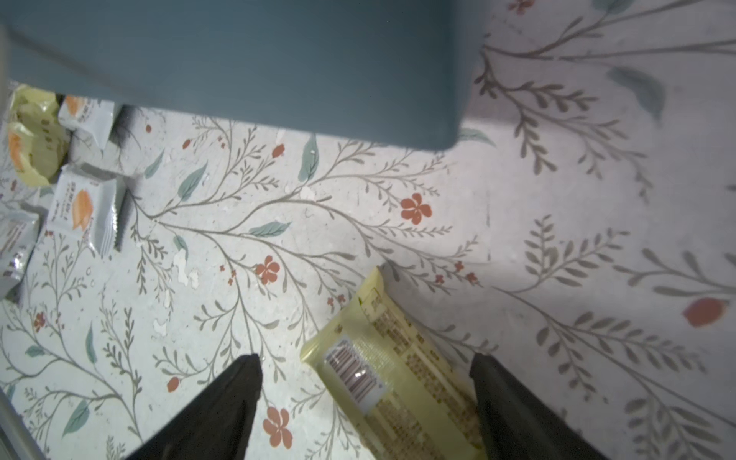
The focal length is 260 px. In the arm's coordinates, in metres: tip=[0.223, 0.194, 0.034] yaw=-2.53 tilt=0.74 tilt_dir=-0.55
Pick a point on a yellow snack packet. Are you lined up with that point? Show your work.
Yellow snack packet: at (400, 391)
Where the gripper would land if it went straight down: (372, 367)
Gap right in the picture ≈ 0.011 m
Gap up in the picture ≈ -0.007 m
Picture right, in the arm's axes = (cos(yaw), sin(yaw)) = (cos(-2.53), sin(-2.53)) = (-0.819, -0.574)
Picture up, in the arm's axes = (-sin(yaw), cos(yaw)) = (0.574, -0.819)
Move = gap right × picture right + gap up × picture up = 0.011 × (-0.819, -0.574) + (-0.007) × (0.574, -0.819) = (-0.013, -0.001) m
Target = tip + move = (0.223, 0.194) + (-0.013, -0.001) = (0.210, 0.193) m
Length of the move = √((-0.013)² + (-0.001)²) = 0.013 m
Lined up (within 0.02 m)? 0.013 < 0.02, so yes
